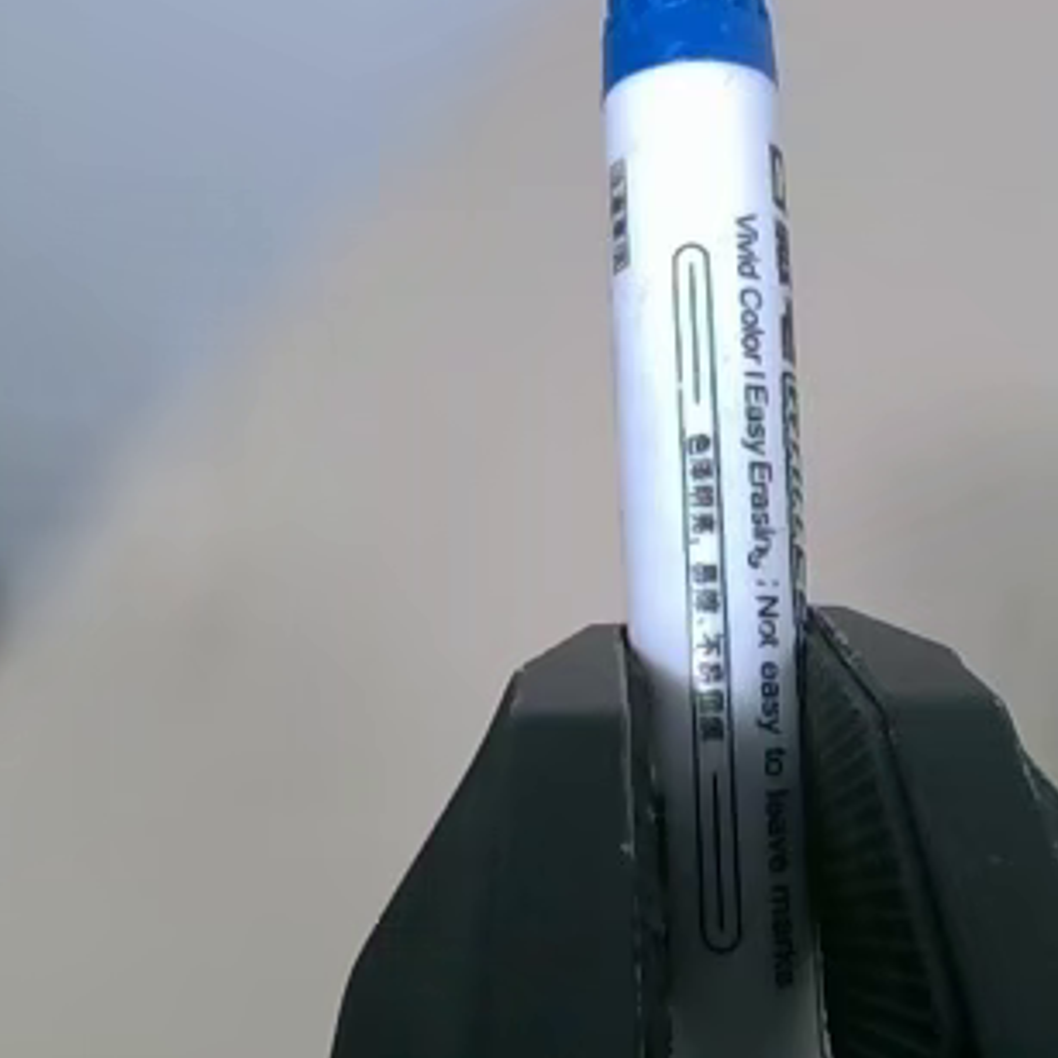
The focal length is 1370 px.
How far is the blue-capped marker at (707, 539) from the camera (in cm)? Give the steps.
True size: about 1.1 cm
Endpoints: (624, 544), (796, 534)
Size in pixels = sqrt((796 - 624)^2 + (544 - 534)^2) = 172 px
Distance from the camera = focal length * true size / size in pixels = 1370 * 1.1 / 172 = 8.8 cm
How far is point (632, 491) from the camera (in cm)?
9.2
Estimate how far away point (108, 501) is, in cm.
40.7
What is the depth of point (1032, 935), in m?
0.062
